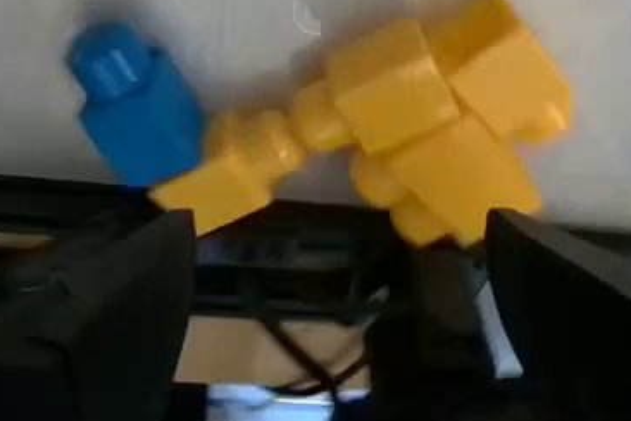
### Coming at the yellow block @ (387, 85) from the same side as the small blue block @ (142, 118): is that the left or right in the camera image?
left

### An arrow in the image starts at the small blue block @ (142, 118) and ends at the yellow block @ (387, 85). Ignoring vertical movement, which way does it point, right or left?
right

